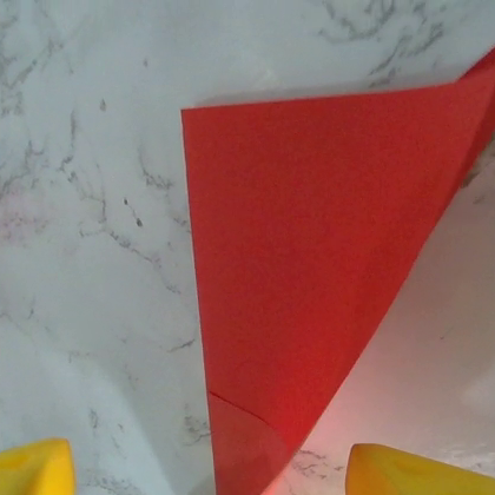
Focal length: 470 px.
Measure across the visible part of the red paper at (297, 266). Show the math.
Real size ≈ 7.0 cm
Opposite edges: (189, 202), (383, 318)
Apparent size = sqrt((383 - 189)^2 + (318 - 202)^2) = 226 px
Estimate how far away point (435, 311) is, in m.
0.111
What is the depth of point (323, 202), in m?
0.119
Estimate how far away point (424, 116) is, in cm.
9.7
